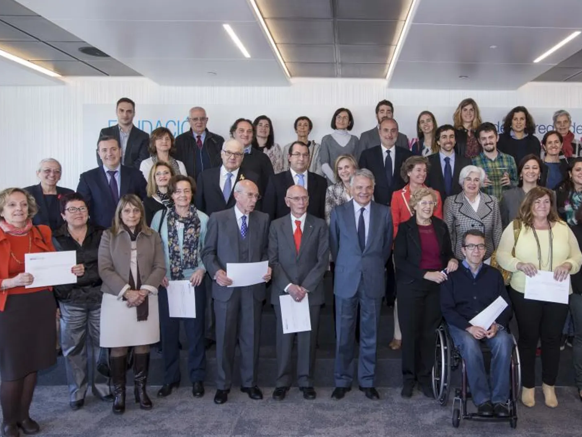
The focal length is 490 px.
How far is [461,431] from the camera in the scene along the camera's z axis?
3526mm

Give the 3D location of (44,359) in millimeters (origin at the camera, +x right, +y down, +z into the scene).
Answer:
(-1756, 1010, 3652)

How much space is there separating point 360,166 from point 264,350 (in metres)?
2.11

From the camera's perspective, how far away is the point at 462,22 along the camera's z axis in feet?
13.5

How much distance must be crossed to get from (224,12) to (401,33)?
1866 mm

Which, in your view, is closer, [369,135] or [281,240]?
[281,240]

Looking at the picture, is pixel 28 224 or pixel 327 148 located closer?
pixel 28 224

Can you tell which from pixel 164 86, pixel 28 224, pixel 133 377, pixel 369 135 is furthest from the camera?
pixel 164 86

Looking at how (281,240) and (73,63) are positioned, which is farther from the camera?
(73,63)

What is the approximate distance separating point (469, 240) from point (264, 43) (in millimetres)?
2835

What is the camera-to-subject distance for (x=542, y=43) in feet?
15.2

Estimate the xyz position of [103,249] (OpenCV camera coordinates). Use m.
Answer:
(-1.43, 0.24, 3.88)

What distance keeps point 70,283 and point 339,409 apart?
2316 mm

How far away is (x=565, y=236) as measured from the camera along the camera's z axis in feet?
12.5

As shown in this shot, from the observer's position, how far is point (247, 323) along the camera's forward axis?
410 centimetres

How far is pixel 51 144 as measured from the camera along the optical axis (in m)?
7.19

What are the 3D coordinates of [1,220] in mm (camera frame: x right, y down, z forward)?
(-2000, 14, 3559)

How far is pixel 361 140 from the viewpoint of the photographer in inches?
223

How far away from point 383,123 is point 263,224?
5.76 feet

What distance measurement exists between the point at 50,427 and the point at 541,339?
12.9 ft

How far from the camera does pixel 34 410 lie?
4.15 metres

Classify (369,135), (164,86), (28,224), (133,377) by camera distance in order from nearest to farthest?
1. (28,224)
2. (133,377)
3. (369,135)
4. (164,86)

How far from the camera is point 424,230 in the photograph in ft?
12.8
